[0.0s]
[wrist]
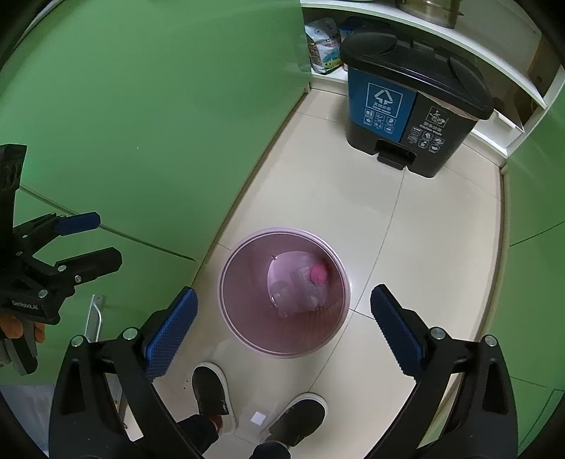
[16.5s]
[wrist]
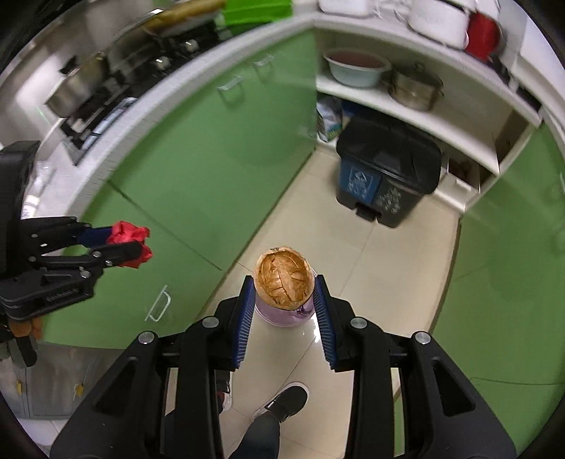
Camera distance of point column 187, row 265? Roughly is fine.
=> 63 cm.
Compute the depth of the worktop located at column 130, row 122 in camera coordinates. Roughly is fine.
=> 28 cm.
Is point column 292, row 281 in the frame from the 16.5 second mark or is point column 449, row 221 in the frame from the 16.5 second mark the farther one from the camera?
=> Point column 449, row 221 in the frame from the 16.5 second mark.
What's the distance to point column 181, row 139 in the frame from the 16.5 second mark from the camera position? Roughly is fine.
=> 40 cm.
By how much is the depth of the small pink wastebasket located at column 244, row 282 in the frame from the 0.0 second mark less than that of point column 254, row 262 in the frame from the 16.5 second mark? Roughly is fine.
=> 55 cm.
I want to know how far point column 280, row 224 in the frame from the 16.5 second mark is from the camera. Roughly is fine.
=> 103 cm.
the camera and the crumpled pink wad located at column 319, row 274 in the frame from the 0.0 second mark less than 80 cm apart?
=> Yes.
